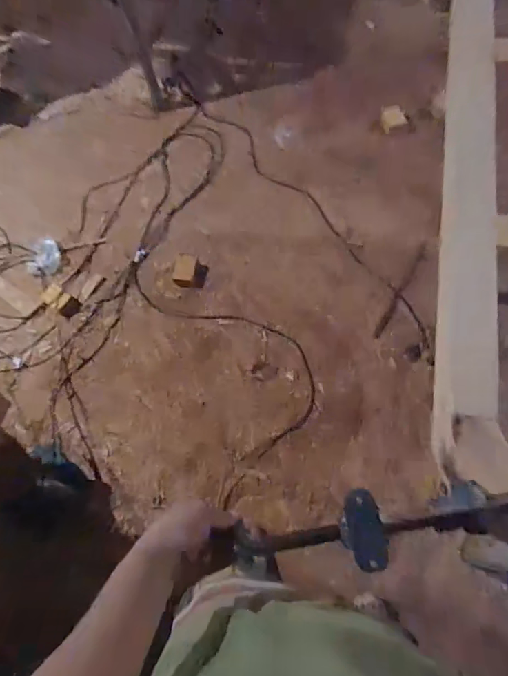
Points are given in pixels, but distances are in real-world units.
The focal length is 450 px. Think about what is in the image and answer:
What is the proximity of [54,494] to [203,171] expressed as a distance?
49.12 inches

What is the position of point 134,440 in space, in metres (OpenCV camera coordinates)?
(-0.381, 0.325, 1.442)

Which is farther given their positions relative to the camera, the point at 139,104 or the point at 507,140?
the point at 139,104

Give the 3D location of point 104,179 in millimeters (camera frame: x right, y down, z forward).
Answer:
(-633, -673, 1925)

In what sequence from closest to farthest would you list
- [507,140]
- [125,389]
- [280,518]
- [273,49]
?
1. [507,140]
2. [280,518]
3. [125,389]
4. [273,49]

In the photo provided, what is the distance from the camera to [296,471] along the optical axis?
1.382 m

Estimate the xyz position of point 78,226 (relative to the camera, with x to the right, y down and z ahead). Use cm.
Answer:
(-71.4, -45.4, 185.6)

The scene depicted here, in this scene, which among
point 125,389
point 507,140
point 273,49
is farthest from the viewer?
point 273,49

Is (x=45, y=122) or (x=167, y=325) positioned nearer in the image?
(x=167, y=325)

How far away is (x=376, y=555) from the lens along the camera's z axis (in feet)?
1.300

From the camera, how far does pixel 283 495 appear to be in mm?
1354

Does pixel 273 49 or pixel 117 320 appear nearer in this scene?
pixel 117 320

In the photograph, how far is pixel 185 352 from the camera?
5.095ft

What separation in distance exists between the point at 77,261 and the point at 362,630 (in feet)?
5.272

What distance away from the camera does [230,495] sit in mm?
1351

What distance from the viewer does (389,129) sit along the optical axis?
5.594 ft

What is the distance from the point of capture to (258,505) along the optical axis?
1348 mm

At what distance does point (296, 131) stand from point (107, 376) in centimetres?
124.2

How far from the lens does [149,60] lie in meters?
1.830

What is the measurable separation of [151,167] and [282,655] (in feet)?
5.730

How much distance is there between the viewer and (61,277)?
1668 millimetres

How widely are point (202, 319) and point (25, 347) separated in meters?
0.624

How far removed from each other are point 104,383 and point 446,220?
3.979 ft
